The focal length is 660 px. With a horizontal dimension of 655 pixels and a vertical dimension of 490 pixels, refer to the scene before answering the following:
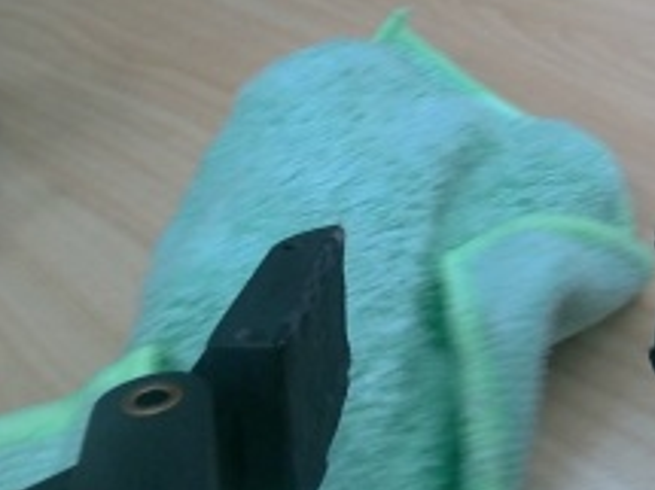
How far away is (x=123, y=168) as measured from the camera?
272 mm

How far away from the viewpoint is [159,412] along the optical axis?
0.067 metres

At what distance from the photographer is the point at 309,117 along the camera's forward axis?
169mm

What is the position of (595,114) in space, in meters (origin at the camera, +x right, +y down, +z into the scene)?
(0.096, -0.047, 0.224)

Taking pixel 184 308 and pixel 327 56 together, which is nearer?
pixel 184 308

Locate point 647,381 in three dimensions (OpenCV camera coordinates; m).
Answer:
(0.079, 0.034, 0.154)

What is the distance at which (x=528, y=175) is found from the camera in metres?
0.174

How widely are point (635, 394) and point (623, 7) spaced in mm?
188

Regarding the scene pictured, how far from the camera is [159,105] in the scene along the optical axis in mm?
298

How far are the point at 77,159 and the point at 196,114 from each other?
0.161ft

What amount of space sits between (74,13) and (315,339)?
14.06 inches

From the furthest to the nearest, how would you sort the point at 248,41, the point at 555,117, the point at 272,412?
the point at 248,41 → the point at 555,117 → the point at 272,412

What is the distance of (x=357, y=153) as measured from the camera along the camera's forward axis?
161mm

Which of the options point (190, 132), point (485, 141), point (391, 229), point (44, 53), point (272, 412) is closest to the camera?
point (272, 412)

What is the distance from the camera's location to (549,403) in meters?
0.157

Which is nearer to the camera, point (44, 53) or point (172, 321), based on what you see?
point (172, 321)

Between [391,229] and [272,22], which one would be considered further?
[272,22]

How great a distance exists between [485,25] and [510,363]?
19.7 cm

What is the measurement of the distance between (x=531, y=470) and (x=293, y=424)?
95mm

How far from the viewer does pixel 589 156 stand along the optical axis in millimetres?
182

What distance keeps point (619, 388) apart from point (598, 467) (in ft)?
0.070

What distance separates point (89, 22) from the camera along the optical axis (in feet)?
1.220

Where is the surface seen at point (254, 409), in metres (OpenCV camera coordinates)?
(-0.007, 0.017, 0.073)
